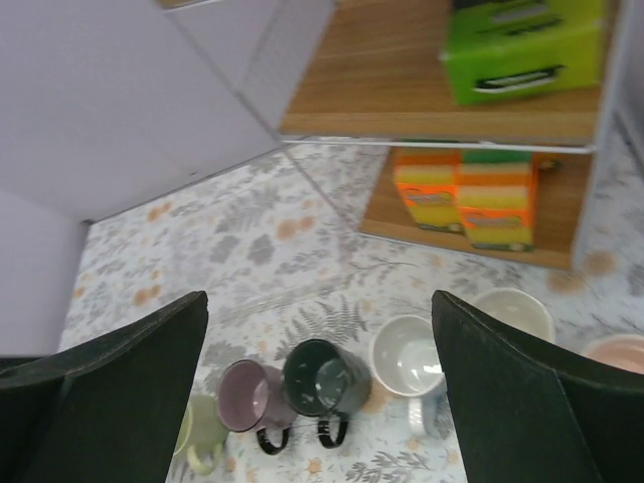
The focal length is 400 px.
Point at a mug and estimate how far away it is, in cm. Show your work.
Pixel: (327, 379)
Opposite edges: (283, 368), (356, 411)
Span in pixels = √((356 - 283)² + (411 - 368)²) = 85 px
Actual span ≈ 10.6 cm
Depth = focal length × actual span / span in pixels = 400 × 10.6 / 85 = 49.9 cm
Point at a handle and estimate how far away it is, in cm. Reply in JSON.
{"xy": [193, 460], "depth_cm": 51.6}
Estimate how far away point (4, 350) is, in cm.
82.6
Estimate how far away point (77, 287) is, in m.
0.94
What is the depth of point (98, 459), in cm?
7.7
